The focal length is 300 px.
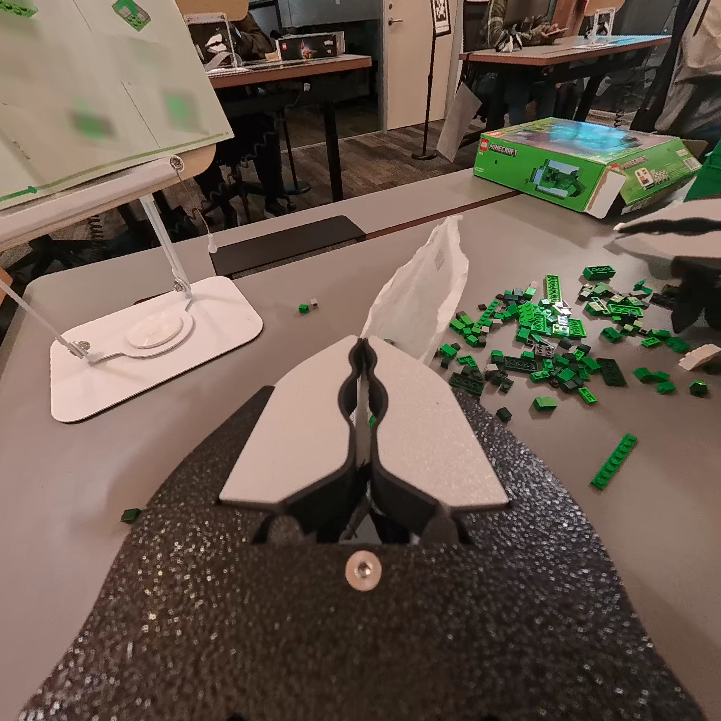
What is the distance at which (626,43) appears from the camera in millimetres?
1984

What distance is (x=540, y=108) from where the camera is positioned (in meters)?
2.50

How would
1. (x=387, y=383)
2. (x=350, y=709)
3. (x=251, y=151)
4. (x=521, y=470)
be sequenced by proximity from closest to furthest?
(x=350, y=709) → (x=521, y=470) → (x=387, y=383) → (x=251, y=151)

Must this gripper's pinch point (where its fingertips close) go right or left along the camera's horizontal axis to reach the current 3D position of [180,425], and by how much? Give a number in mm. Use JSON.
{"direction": "left", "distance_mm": 173}

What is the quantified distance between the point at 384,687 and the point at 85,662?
42mm

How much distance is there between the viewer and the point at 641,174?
48.9cm

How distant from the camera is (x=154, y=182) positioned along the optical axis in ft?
0.93

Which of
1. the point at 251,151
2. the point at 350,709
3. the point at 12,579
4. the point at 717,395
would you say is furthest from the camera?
the point at 251,151

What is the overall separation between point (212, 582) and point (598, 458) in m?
0.30

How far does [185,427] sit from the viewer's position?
0.29 meters

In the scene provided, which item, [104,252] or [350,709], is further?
[104,252]

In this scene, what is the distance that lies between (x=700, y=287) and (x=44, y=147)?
0.57 meters

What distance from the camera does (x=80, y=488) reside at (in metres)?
0.26

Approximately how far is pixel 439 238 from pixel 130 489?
30.3 centimetres

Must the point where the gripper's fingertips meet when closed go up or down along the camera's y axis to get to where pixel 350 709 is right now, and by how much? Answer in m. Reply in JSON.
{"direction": "down", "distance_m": 0.052}

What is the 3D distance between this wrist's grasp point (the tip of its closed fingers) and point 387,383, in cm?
5.0

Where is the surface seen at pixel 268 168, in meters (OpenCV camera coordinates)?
(-0.579, -1.206, 1.900)

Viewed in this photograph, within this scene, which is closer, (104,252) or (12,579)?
(12,579)

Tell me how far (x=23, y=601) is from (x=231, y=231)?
534 millimetres

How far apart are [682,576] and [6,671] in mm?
425

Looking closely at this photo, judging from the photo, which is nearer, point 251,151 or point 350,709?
point 350,709

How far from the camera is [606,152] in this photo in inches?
19.92

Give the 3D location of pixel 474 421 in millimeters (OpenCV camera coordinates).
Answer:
(31, 17, 84)

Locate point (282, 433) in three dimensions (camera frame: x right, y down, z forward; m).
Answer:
(-0.020, 0.019, 0.079)

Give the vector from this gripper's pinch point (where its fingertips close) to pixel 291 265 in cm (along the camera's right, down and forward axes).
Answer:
(-10.8, -13.9, 32.8)

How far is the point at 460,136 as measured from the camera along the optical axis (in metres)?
2.46

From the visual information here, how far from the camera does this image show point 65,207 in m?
0.24
